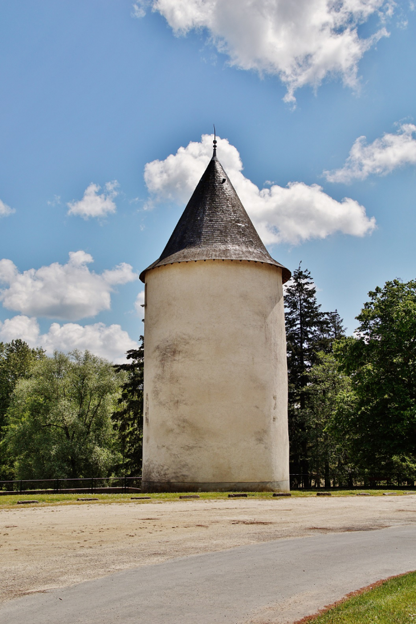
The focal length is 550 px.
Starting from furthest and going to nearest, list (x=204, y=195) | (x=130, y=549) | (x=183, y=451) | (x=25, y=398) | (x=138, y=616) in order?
1. (x=25, y=398)
2. (x=204, y=195)
3. (x=183, y=451)
4. (x=130, y=549)
5. (x=138, y=616)

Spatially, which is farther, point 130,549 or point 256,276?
point 256,276

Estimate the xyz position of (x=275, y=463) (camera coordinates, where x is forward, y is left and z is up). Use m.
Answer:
(22.81, -2.80, -6.26)

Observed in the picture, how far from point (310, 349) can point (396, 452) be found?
16.0 m

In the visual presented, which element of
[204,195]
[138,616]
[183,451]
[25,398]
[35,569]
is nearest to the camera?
[138,616]

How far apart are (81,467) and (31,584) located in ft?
123

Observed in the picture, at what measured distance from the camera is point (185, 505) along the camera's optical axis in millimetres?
15336

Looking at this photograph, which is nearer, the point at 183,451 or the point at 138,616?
the point at 138,616

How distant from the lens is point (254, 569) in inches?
286

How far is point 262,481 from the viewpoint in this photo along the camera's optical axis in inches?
874

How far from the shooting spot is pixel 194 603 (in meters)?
5.79

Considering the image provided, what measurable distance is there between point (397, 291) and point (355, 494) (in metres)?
13.3

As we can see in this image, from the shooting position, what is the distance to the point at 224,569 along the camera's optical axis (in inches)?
286

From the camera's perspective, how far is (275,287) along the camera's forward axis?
81.6ft

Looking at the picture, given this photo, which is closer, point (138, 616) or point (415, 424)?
point (138, 616)

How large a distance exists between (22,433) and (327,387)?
79.1 ft

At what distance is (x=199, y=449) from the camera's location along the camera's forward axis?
72.2ft

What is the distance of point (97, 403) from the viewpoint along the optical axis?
46.2m

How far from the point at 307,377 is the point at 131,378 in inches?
520

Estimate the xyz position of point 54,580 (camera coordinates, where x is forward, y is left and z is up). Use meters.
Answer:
(6.79, 1.89, -3.32)

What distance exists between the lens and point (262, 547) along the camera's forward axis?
8836 millimetres

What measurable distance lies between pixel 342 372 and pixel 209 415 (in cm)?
1254

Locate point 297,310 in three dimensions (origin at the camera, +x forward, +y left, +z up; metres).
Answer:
(43.81, -7.15, 0.14)
